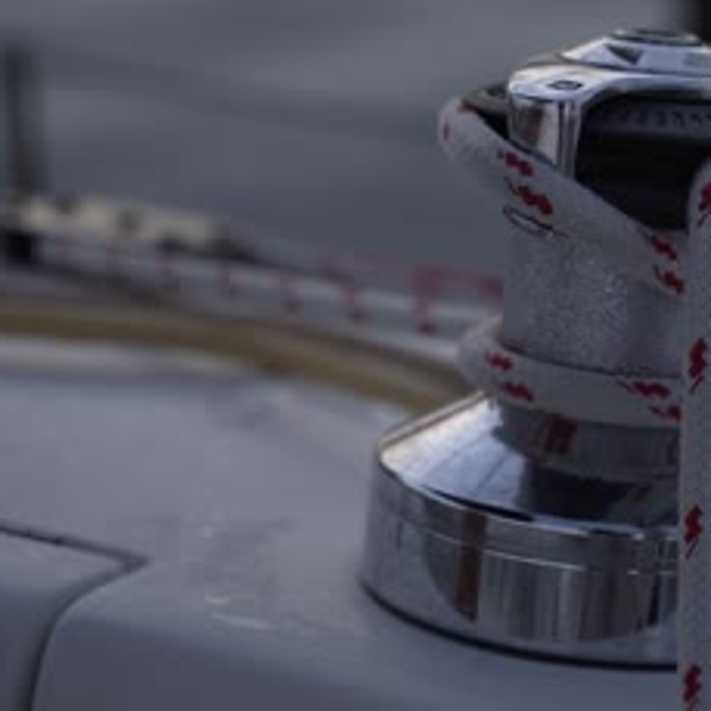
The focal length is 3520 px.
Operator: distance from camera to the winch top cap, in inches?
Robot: It's roughly 40.9 in from the lens.
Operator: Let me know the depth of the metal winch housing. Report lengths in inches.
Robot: I'd say 41.1 in.
